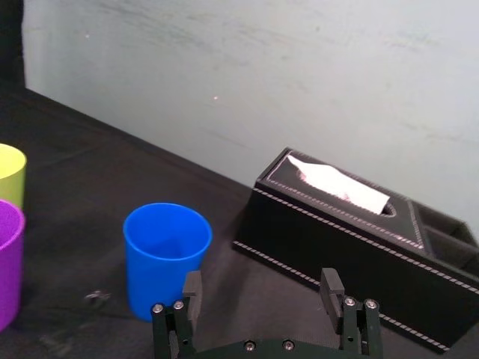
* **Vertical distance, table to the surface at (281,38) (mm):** 210
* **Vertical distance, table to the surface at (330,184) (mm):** 96
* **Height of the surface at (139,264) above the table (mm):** 68
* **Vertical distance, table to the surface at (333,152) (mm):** 27
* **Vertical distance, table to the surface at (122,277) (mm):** 0
